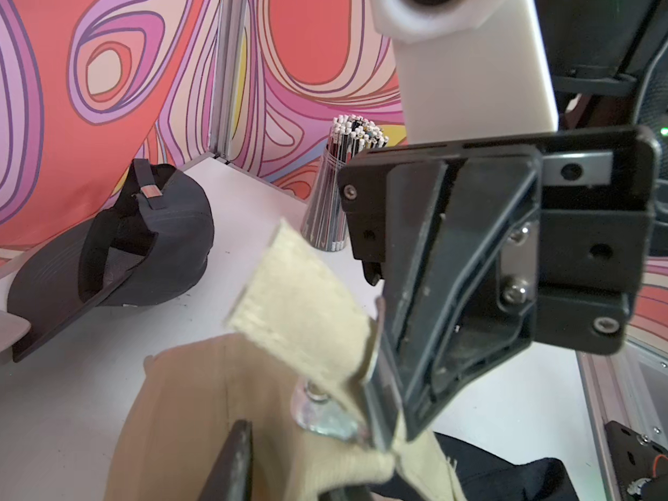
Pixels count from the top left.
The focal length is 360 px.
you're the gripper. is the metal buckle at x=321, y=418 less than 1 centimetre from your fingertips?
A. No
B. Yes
A. No
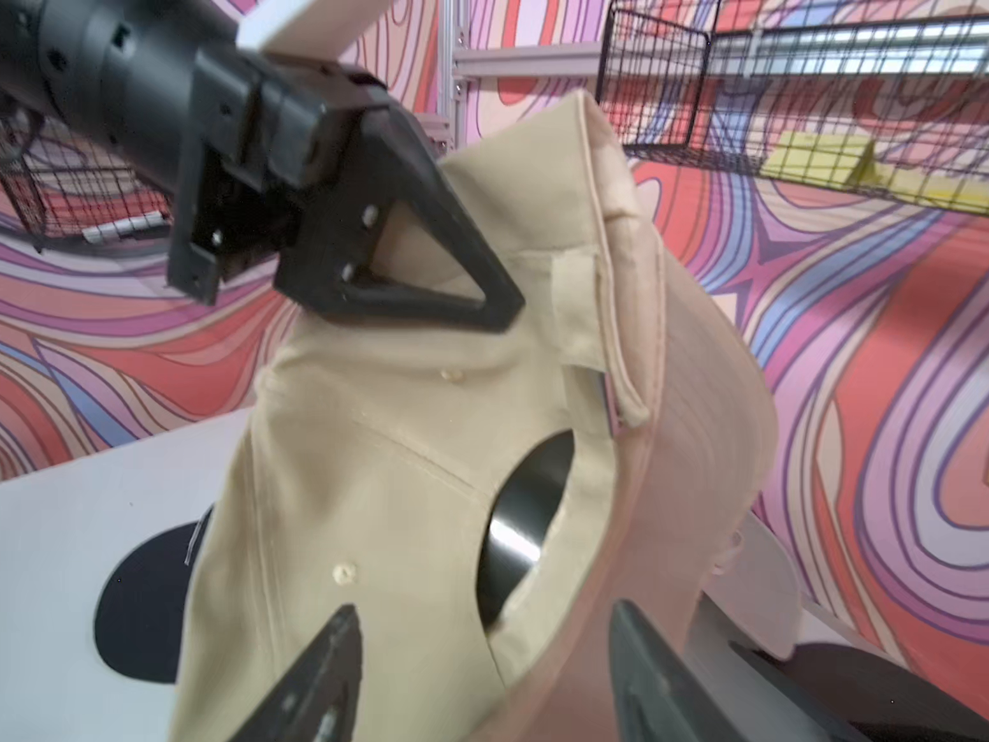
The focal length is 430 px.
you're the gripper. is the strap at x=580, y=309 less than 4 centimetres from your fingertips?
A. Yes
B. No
B. No
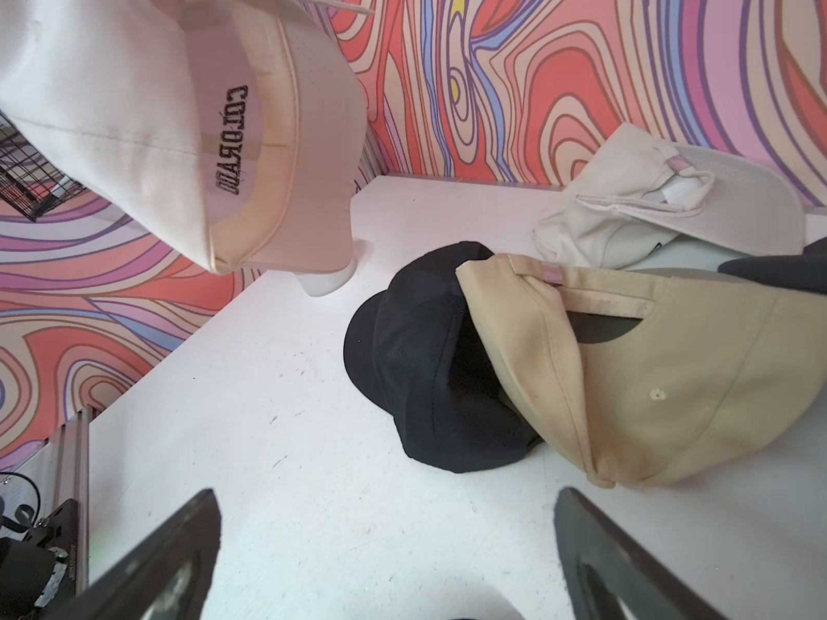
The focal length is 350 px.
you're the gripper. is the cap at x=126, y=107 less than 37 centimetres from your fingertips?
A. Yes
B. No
A. Yes
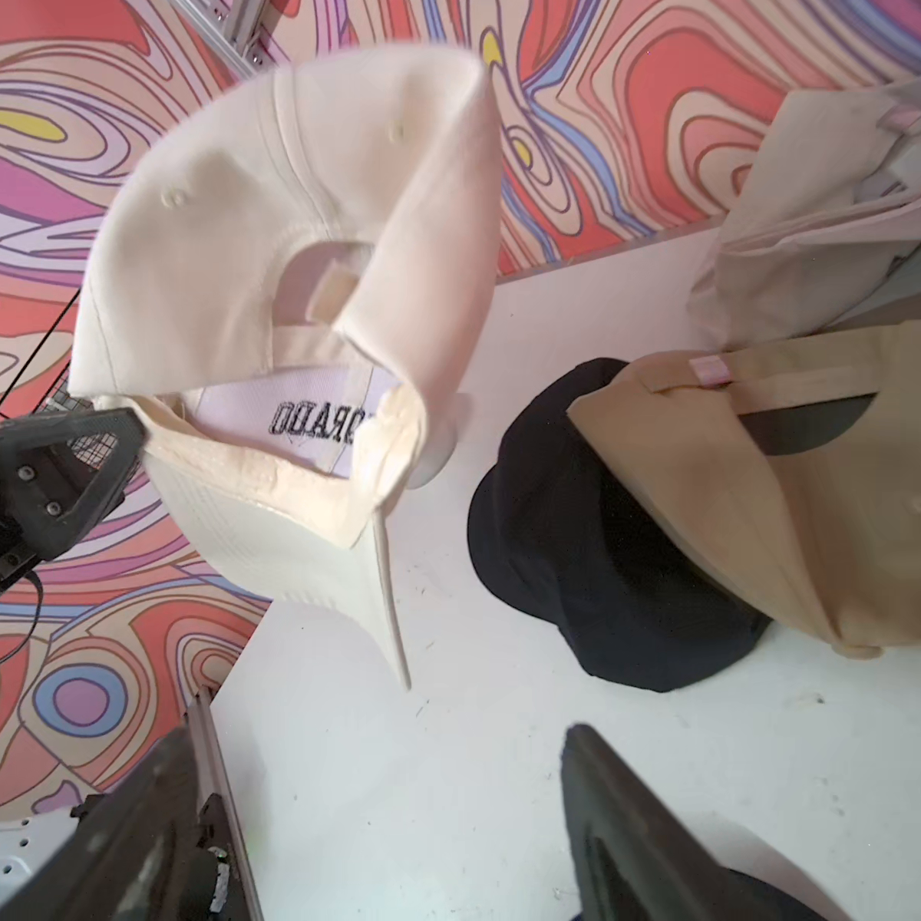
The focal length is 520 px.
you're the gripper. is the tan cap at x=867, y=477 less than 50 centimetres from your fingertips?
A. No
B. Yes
B. Yes
